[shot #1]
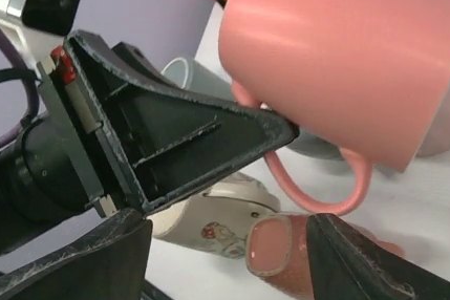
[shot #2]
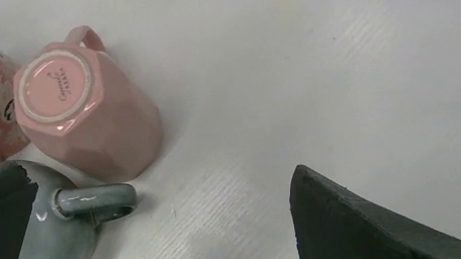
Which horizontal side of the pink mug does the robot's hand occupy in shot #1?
Left.
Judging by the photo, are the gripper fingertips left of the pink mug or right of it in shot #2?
Right.
